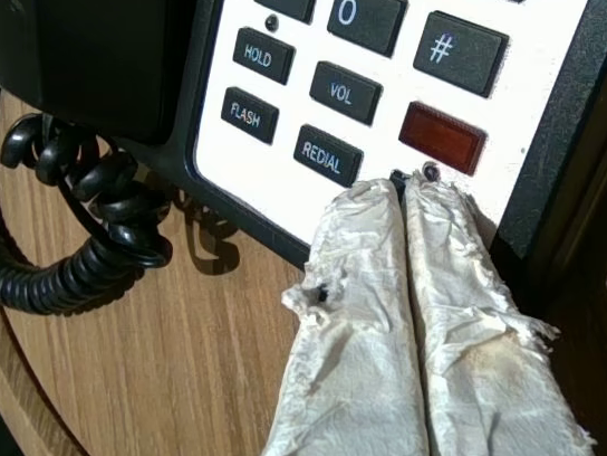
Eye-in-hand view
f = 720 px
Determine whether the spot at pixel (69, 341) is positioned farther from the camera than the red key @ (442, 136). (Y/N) Y
